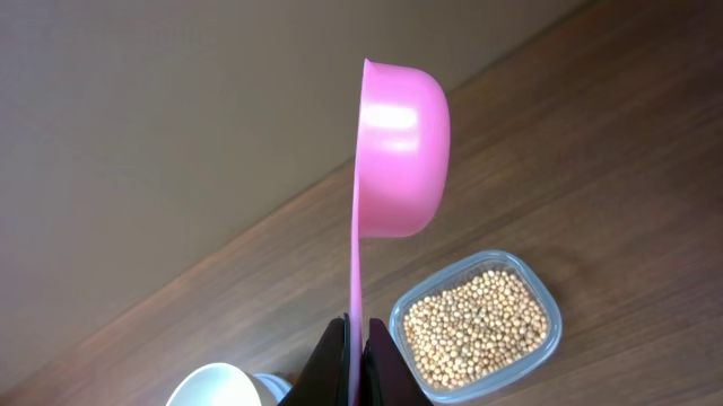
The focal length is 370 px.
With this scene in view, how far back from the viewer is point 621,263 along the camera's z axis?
38.6 centimetres

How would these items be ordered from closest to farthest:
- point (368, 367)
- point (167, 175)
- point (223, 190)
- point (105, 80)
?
point (368, 367)
point (105, 80)
point (167, 175)
point (223, 190)

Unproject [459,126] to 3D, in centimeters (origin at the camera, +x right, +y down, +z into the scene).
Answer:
(15.8, -11.8, 56.8)

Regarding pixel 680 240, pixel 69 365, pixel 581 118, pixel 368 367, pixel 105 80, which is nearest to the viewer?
pixel 368 367

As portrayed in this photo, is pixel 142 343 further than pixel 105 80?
Yes

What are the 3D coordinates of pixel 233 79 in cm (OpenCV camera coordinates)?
(-16.0, -15.8, 46.9)

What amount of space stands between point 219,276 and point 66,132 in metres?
0.33

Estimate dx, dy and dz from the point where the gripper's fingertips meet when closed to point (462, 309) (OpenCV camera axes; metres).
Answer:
(0.113, 0.080, 0.298)

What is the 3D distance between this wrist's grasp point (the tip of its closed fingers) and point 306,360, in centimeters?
45.6

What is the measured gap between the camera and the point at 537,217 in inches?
17.71

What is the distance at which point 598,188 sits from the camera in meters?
0.43

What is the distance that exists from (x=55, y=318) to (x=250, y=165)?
1.639 ft

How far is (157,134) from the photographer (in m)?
0.49

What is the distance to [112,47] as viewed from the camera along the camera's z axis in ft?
1.30

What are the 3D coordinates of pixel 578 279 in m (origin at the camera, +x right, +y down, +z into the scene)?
(0.242, 0.084, 0.398)

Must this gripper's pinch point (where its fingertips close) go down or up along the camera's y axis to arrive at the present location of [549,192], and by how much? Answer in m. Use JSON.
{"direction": "up", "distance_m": 0.048}

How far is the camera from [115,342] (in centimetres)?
71.3

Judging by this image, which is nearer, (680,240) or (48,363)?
(680,240)

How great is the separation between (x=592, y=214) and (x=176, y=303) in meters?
0.69

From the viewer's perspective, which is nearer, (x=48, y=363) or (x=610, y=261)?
(x=610, y=261)

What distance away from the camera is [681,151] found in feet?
1.34

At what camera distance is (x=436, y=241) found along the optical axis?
1.629 ft

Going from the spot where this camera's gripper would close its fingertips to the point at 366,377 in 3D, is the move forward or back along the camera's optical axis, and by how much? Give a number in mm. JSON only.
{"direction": "back", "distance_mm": 20}

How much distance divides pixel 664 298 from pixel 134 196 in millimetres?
673

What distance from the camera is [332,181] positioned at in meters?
0.64

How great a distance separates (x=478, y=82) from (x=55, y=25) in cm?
54.7

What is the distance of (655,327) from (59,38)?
66.2cm
